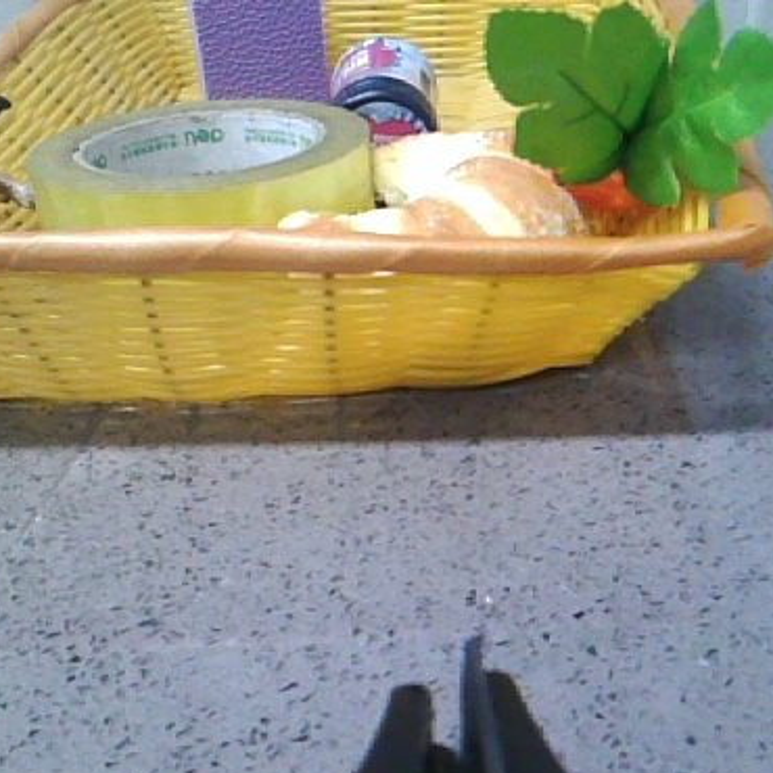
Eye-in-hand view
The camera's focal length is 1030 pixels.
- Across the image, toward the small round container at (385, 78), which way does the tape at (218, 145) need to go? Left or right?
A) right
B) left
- A
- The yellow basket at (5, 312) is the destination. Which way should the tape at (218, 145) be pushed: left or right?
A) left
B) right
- A
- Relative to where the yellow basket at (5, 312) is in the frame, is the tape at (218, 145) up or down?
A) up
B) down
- A
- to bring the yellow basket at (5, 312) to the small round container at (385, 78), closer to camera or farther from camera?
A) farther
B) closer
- A
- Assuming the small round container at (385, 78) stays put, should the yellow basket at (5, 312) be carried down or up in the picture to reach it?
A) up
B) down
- A
